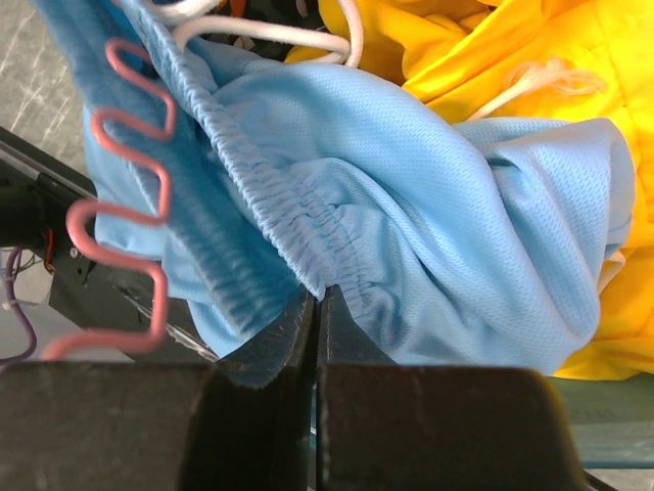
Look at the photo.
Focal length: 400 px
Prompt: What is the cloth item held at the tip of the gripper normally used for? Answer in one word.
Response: Wearing

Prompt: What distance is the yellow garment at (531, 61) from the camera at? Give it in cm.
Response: 17.1

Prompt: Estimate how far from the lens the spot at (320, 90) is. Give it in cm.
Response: 15.6

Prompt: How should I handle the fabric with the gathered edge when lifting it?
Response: Grip it firmly by the gathered edge and lift slowly so it doesn't snag on anything nearby.

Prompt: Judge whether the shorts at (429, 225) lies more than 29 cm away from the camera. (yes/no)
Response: no

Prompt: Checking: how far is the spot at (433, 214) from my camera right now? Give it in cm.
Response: 14.6

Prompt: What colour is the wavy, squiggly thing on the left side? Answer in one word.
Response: Pink

